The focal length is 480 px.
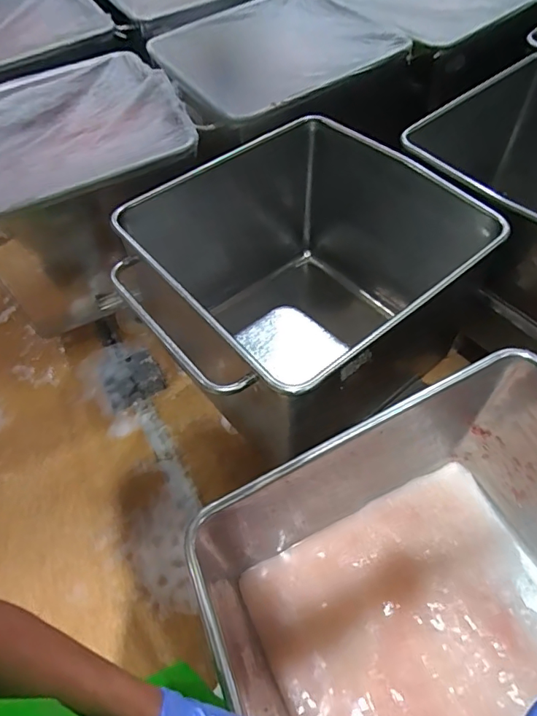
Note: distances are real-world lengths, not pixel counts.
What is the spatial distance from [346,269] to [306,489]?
32.32 inches

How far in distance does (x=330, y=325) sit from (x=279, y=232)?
1.080 ft

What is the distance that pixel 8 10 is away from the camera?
1473 millimetres

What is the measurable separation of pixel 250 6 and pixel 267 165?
0.723 metres

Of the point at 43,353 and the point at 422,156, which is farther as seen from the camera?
the point at 43,353

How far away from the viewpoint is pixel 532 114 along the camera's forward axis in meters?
1.359

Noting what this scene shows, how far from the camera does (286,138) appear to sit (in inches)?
46.93

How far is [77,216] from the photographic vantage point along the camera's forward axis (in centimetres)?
152.4

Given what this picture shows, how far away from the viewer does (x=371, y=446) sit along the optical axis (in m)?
0.802

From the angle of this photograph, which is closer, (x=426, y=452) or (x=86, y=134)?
(x=426, y=452)

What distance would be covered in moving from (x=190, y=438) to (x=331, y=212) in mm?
761

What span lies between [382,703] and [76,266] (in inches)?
63.08

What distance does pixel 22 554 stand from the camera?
3.890 ft

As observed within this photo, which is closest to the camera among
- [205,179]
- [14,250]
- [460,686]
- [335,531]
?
[460,686]

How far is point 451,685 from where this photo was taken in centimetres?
87.4

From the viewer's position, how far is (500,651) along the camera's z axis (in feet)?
2.932

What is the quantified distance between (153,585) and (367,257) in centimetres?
105.4

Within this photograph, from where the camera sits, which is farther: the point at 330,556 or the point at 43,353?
the point at 43,353

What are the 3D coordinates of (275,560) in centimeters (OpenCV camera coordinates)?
(1.5, 43.4, 101.9)

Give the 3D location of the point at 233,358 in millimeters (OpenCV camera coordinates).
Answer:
(-91, 1, 1249)

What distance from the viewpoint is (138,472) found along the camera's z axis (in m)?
1.283

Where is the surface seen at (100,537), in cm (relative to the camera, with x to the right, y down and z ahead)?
(-43.2, 46.2, 122.1)

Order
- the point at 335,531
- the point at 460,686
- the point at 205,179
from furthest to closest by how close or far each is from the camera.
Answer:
1. the point at 205,179
2. the point at 335,531
3. the point at 460,686
